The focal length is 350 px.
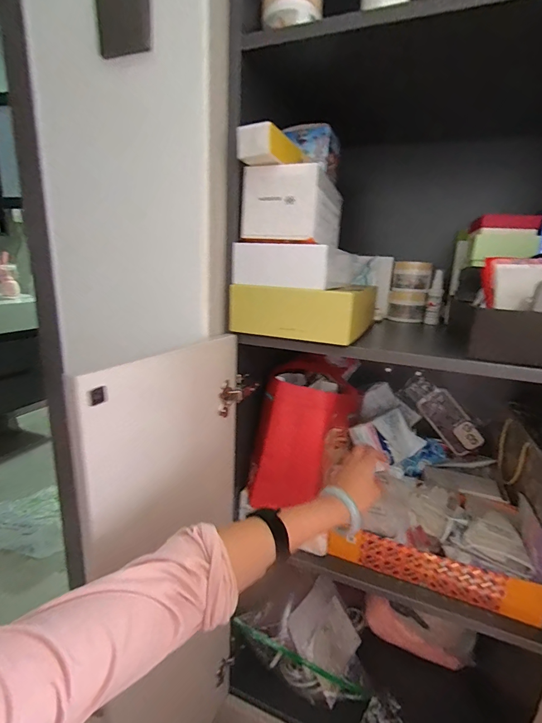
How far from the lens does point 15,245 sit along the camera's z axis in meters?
2.31

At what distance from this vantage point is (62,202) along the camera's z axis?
2.031ft

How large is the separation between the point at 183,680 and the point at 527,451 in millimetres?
831

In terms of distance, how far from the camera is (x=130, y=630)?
25.8 cm

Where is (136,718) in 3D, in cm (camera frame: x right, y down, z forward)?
(-26.1, 69.4, 67.3)

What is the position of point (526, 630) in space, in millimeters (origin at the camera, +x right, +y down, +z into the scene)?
(400, 421, 543)

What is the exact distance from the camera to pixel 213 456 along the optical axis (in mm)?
569

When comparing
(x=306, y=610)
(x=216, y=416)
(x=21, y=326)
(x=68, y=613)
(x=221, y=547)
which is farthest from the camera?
(x=21, y=326)

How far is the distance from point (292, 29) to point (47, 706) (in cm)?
74.7

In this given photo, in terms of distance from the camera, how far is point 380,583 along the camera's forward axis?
2.041 feet

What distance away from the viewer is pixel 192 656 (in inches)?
29.39

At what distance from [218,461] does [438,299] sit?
592 mm

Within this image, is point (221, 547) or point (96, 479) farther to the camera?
point (96, 479)

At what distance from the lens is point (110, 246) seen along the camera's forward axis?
0.73 m

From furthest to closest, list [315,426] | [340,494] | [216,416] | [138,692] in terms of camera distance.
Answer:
1. [138,692]
2. [315,426]
3. [216,416]
4. [340,494]

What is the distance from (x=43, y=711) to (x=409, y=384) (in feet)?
2.82

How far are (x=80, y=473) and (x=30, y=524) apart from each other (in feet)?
3.86

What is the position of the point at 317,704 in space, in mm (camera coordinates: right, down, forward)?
(106, 778, 787)

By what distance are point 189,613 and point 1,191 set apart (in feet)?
9.24

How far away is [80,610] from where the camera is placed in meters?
0.26

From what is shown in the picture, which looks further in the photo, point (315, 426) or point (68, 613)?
point (315, 426)

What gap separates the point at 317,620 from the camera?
83.5 centimetres

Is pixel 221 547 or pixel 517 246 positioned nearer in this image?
pixel 221 547
